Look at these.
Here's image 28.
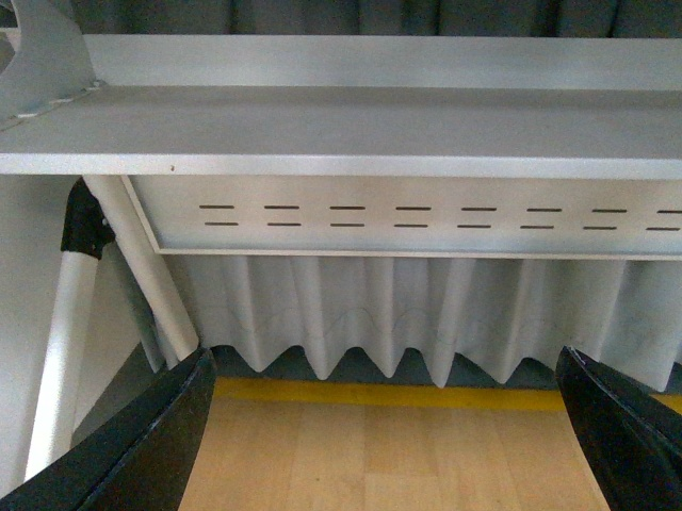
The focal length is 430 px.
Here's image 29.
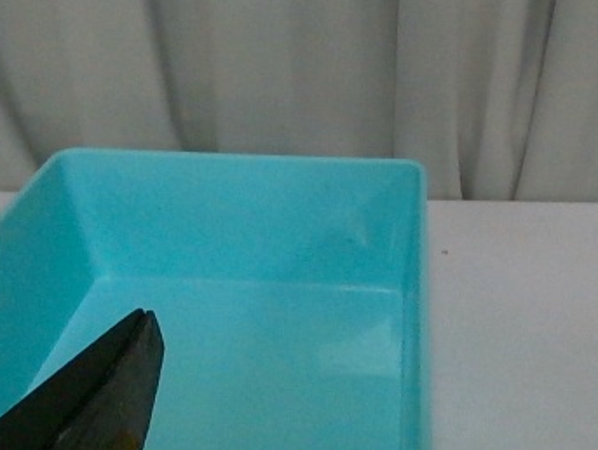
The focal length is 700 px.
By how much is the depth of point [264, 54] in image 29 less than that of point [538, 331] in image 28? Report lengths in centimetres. 24.2cm
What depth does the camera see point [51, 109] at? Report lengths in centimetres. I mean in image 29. 57.7cm
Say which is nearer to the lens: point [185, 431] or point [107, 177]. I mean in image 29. point [185, 431]
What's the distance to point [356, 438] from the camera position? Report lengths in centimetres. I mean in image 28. 73.2cm
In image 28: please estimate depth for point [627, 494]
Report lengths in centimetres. 7.7cm
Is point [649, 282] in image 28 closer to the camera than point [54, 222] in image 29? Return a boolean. false
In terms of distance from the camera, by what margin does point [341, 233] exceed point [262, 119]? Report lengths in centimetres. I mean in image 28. 17.5cm
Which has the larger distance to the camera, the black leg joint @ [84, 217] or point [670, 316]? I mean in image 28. point [670, 316]
